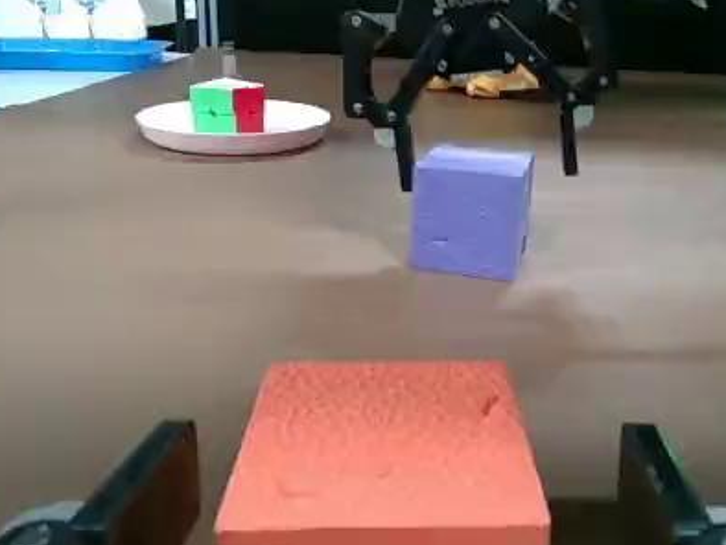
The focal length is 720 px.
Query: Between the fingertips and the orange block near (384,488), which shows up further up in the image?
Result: In the image, the fingertips appear further up.
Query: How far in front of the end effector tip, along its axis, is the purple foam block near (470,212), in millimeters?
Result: About 238 mm along the axis.
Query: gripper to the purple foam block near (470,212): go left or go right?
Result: The purple foam block near (470,212)? right.
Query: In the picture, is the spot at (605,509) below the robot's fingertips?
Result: Yes.
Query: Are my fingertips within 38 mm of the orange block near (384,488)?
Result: Yes.
